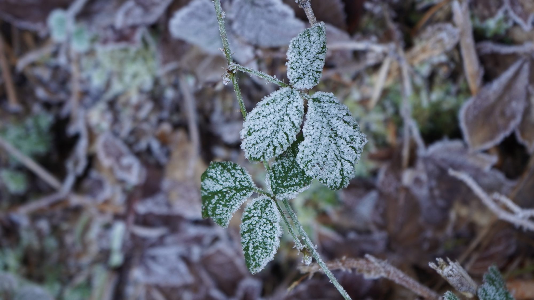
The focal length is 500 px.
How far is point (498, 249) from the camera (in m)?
0.276
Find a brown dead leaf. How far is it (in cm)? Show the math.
Position in the image: (496, 108)
Edges: (469, 146), (529, 62)
Apparent size = sqrt((529 - 469)^2 + (146 - 62)^2) = 103 px
Actual size: about 5.5 cm
Distance from the camera = focal length * actual size / apparent size = 500 * 5.5 / 103 = 26.7 cm
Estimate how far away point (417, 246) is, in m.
0.294
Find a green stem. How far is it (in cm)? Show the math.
Position in the image: (258, 74)
Edges: (230, 64), (289, 85)
Apparent size = sqrt((289 - 230)^2 + (85 - 64)^2) = 63 px
Actual size: about 2.3 cm
Distance from the camera = focal length * actual size / apparent size = 500 * 2.3 / 63 = 18.3 cm
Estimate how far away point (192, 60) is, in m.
0.307
